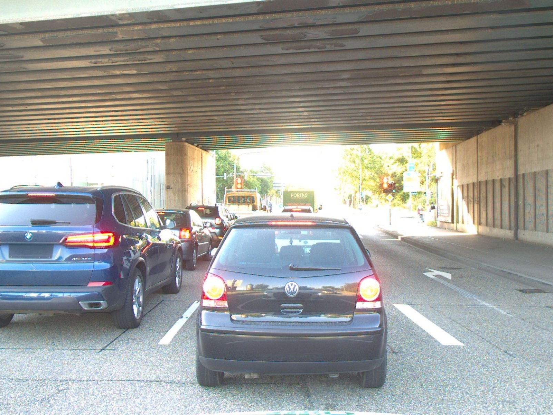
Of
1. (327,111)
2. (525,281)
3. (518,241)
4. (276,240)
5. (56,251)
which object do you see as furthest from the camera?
(327,111)

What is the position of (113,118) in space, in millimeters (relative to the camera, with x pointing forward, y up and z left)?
(23379, 3536, 6810)

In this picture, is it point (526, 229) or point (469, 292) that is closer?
point (469, 292)

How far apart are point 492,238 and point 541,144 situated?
495 cm

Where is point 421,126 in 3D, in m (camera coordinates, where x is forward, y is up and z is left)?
(28.16, 3.90, -7.35)

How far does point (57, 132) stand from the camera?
28067 millimetres

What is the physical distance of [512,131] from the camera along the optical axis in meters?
22.0

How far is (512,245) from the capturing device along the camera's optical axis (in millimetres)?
19066

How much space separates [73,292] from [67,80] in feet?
39.3

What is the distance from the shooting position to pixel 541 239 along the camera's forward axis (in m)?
19.4

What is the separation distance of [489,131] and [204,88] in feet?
45.6

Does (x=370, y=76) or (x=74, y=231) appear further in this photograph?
(x=370, y=76)

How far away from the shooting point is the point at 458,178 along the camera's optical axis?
101ft

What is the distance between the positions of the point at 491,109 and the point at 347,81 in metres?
8.48

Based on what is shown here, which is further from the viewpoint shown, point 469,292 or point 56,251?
point 469,292

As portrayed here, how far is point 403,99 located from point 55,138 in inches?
849

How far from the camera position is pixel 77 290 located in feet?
20.5

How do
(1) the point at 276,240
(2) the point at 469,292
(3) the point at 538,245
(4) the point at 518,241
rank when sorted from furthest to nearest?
(4) the point at 518,241 > (3) the point at 538,245 > (2) the point at 469,292 > (1) the point at 276,240

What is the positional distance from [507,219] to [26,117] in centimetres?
2007

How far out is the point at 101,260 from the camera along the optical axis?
249 inches

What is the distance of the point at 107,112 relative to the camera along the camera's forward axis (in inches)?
871

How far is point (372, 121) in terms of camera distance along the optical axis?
25.3 m

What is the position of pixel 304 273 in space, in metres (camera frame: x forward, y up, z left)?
(4.33, -0.49, -0.22)
